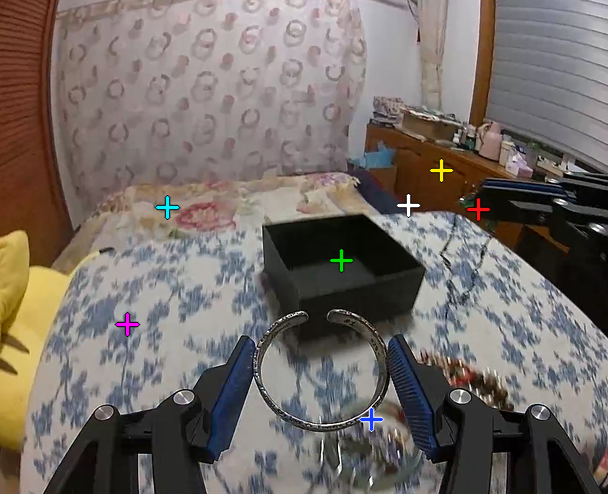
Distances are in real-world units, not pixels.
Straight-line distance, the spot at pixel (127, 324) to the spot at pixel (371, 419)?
9.8 inches.
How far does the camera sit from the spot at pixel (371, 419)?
7.1 inches.
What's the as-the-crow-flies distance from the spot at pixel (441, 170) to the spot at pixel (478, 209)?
66.2 inches.
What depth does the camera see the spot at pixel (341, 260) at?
14.2 inches.
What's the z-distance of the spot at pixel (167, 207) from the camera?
46.1 inches.
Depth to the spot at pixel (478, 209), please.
5.3 inches.
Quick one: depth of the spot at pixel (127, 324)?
9.8 inches.
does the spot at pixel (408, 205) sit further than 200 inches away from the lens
No.
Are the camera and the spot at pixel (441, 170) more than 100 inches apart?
No.
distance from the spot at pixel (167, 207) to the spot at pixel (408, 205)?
60.5 inches.
